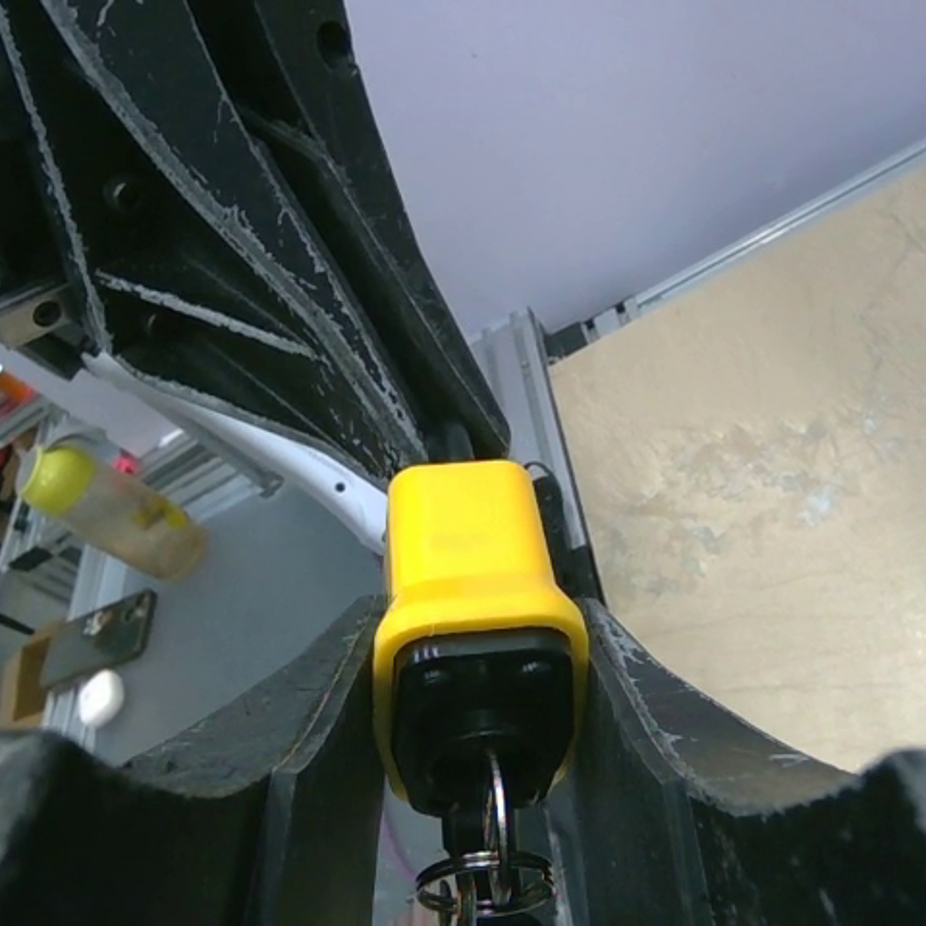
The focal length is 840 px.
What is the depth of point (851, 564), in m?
0.48
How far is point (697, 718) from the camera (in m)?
0.09
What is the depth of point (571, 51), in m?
0.59
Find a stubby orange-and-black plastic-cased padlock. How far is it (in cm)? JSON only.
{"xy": [481, 635], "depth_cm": 10.6}
